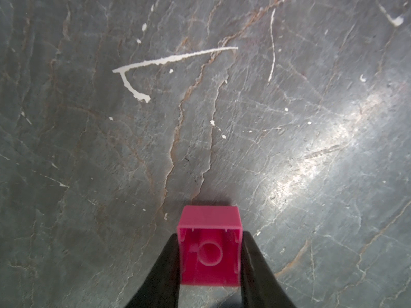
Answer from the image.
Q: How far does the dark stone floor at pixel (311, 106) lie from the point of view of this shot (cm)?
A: 9.0 centimetres
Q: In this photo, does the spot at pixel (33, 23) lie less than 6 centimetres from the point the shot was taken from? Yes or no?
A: no
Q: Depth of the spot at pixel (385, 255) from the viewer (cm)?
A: 10.3 centimetres
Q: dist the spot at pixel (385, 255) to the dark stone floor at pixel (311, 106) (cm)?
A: 9.7 centimetres
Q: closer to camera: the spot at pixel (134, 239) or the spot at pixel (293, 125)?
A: the spot at pixel (293, 125)
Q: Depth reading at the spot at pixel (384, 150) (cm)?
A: 9.1 centimetres
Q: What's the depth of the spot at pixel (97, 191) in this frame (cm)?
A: 11.2 centimetres
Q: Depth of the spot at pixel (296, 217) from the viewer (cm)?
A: 10.3 centimetres
